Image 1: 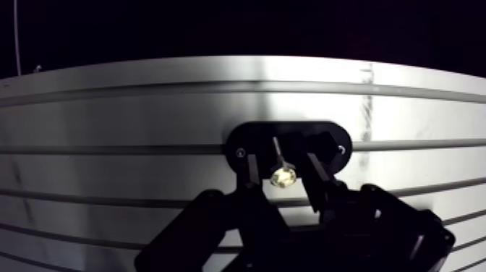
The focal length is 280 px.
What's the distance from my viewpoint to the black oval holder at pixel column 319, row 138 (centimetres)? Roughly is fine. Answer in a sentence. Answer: Its depth is about 21 centimeters.
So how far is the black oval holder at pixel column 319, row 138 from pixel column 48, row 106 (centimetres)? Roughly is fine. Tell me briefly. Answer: Best guess: 24 centimeters.
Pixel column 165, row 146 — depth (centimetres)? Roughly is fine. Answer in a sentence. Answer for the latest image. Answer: Its depth is about 23 centimeters.
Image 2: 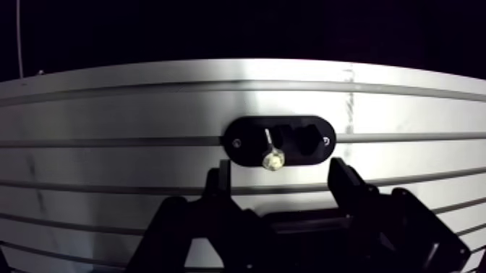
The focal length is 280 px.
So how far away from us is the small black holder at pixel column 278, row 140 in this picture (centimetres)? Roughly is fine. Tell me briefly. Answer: Roughly 24 centimeters from the viewpoint.
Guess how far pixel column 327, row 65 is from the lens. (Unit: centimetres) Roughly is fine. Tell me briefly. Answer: Approximately 24 centimeters.
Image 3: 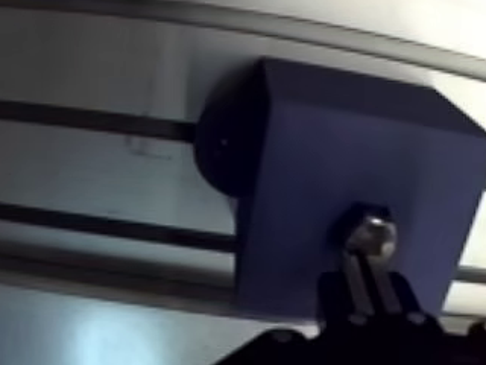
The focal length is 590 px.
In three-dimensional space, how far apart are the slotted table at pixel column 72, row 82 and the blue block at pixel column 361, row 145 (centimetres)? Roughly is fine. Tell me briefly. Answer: approx 13 centimeters
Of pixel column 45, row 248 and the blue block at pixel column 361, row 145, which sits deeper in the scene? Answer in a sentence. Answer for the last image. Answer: That would be pixel column 45, row 248.
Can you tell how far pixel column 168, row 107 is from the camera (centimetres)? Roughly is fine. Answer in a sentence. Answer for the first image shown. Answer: I'd say 22 centimeters.
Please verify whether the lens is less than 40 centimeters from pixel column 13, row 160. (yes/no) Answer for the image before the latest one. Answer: Yes.
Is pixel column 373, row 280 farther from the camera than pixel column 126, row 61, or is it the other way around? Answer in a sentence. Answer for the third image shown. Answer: Pixel column 126, row 61 is the more distant one.
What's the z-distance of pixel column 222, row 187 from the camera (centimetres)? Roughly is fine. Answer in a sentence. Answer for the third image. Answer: I'd say 24 centimeters.
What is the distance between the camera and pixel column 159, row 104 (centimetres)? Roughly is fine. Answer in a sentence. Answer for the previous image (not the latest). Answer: It's 25 centimeters away.
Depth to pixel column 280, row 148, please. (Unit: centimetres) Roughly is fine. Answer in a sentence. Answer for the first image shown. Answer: I'd say 20 centimeters.
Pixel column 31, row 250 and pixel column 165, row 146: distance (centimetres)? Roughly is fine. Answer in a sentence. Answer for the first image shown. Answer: I get 23 centimeters.
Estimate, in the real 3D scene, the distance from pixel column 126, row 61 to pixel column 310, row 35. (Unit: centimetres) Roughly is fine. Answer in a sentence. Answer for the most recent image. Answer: I get 8 centimeters.
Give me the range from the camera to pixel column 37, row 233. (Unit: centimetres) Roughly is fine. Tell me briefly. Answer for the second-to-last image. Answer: Looks like 28 centimeters.
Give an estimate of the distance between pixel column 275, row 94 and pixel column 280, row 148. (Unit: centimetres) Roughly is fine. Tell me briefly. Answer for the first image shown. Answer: Estimated: 4 centimeters.
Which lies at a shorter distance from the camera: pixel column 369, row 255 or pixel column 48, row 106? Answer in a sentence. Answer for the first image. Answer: I'd say pixel column 369, row 255.
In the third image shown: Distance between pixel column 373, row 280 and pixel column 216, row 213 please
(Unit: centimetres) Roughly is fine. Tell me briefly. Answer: Approximately 11 centimeters.
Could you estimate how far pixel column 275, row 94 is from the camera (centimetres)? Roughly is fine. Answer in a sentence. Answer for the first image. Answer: It's roughly 21 centimeters from the lens.
